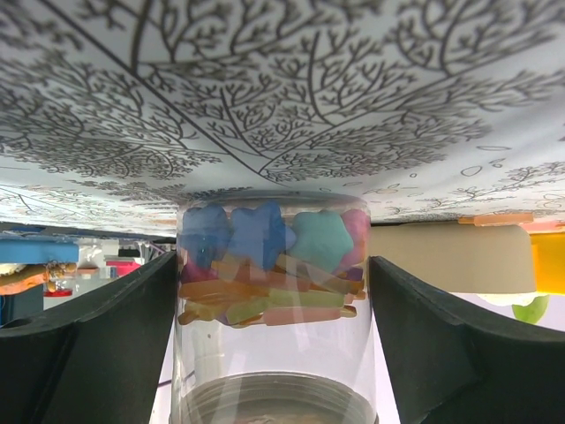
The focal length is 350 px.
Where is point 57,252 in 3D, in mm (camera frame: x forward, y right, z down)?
(722, -459, 78)

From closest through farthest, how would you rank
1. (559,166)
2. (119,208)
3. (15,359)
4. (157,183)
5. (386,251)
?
(15,359), (559,166), (157,183), (119,208), (386,251)

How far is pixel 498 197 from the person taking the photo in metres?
0.13

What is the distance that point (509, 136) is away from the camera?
2.43 inches

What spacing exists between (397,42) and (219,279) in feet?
0.31

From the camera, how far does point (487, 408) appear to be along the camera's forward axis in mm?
62

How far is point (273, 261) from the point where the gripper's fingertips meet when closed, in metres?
0.04

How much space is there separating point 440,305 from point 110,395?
82 mm

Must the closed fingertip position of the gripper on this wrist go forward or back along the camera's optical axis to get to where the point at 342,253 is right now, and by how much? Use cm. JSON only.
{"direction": "back", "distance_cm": 2.6}

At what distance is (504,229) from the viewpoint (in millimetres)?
206

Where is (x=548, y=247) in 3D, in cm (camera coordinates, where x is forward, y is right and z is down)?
(36.6, 29.3, 3.5)

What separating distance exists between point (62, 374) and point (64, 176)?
5.5 centimetres

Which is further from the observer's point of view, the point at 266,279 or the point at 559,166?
the point at 266,279

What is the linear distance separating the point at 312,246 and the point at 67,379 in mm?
77

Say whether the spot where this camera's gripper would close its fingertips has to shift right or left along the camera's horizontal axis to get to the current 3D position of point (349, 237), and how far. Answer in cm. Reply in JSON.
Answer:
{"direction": "right", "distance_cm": 2.8}

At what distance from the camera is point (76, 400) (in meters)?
0.07

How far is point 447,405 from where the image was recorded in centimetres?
7.2

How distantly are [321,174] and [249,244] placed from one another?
1.41 inches

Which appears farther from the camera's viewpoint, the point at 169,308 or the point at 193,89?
the point at 169,308

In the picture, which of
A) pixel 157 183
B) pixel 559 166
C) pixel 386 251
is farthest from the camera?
pixel 386 251

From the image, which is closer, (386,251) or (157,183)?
(157,183)

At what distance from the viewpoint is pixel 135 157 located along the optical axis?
0.08 m

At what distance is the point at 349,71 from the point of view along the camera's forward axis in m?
0.04

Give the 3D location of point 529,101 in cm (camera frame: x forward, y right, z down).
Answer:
(4.8, 3.5, -1.6)

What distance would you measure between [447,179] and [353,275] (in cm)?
4.7

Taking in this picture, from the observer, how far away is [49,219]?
226 mm

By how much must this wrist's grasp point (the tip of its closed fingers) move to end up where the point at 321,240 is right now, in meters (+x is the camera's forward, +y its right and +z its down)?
(-0.030, 0.017, -0.009)
